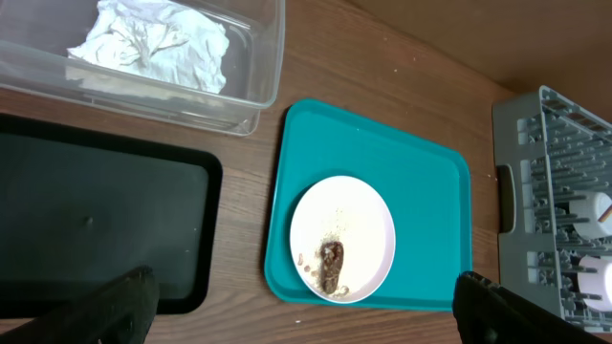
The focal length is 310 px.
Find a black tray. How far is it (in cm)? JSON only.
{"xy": [109, 196], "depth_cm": 35.6}
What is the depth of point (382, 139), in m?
0.559
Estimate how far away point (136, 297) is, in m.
0.084
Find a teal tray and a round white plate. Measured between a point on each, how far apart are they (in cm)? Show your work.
Teal tray: at (337, 143), depth ≈ 51.2 cm
Round white plate: at (340, 208), depth ≈ 48.2 cm
Offset in the image plane ≈ 10.3 cm
Depth offset = 51.2 − 48.2 = 3.0 cm
Distance = √(offset in the image plane² + depth offset²) = √(10.3² + 3.0²) = 10.7 cm
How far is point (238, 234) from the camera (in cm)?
41.5
